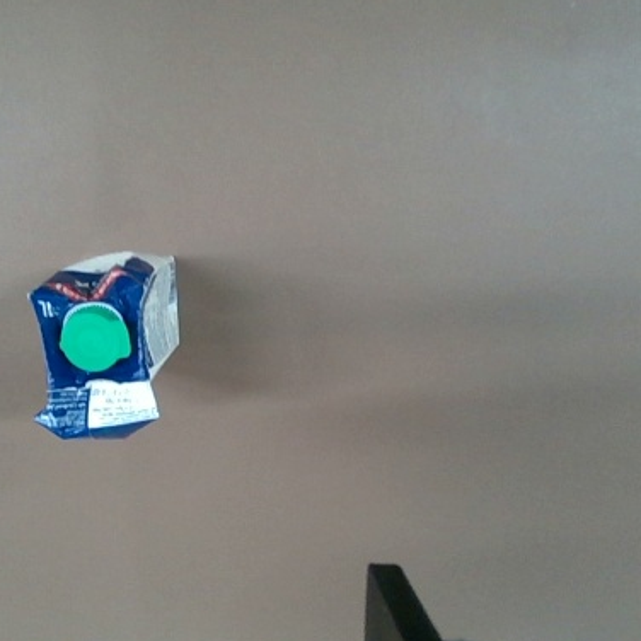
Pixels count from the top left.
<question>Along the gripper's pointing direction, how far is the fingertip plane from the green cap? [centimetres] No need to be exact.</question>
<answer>16 cm</answer>
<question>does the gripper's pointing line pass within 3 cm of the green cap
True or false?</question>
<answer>False</answer>
